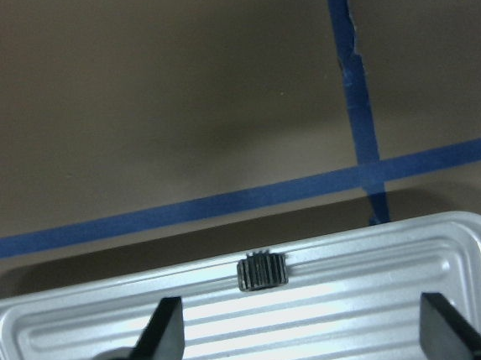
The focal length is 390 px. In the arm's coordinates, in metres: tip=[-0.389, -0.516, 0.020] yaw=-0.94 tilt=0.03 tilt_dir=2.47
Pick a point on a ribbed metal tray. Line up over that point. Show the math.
Ribbed metal tray: pixel (346, 310)
Spot straight below the gripper: (297, 280)
Offset right in the picture ≈ 0.023 m
Offset up in the picture ≈ -0.016 m
Picture right, in the arm's axes = (cos(yaw), sin(yaw)) = (cos(-0.94), sin(-0.94)) = (0.590, -0.808)
Picture up, in the arm's axes = (-sin(yaw), cos(yaw)) = (0.808, 0.590)
Move = offset right × picture right + offset up × picture up = 0.023 × (0.590, -0.808) + (-0.016) × (0.808, 0.590) = (0.001, -0.028) m
New position = tip + move = (-0.389, -0.516) + (0.001, -0.028) = (-0.388, -0.544) m
Length of the move = √(0.001² + (-0.028)²) = 0.028 m
Lined up before the move (within 0.02 m)? 0.028 ≥ 0.02, so no
